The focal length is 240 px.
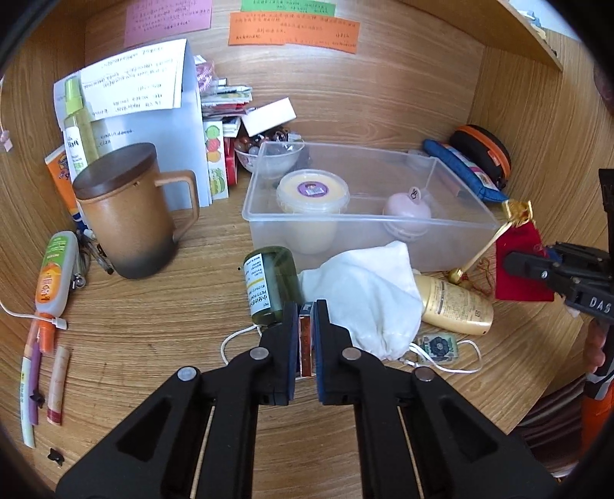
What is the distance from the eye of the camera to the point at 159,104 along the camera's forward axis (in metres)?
0.157

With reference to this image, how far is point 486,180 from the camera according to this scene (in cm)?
33.0

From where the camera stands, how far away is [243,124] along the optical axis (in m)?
0.296

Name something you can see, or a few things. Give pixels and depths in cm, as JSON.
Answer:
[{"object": "cream lotion bottle", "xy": [457, 305], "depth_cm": 17.9}, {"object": "small patterned tag", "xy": [438, 347], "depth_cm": 16.2}, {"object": "green bottle", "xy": [271, 284], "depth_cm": 16.1}, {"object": "white cloth pouch", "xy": [368, 296], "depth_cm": 15.6}, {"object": "bin", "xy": [453, 246], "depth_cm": 20.9}, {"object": "yellow lidded tub", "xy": [313, 192], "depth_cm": 21.3}]

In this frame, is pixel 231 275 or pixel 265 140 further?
pixel 265 140

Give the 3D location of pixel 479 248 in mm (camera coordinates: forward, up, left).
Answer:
(215, 0, -196)

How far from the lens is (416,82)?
1.127 ft

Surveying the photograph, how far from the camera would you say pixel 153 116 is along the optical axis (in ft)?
0.647

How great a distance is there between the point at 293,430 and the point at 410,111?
53.0cm

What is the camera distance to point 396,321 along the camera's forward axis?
0.472ft

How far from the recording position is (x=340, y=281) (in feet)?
0.548

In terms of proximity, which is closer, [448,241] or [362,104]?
[448,241]

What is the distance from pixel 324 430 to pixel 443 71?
59.8 centimetres

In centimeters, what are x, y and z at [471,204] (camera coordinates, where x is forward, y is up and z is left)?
(23.4, 5.4, -20.1)

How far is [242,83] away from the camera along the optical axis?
0.299 metres

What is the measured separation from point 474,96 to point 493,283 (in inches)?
17.77

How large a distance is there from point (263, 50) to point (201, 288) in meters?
0.353

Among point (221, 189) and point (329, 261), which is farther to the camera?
point (221, 189)
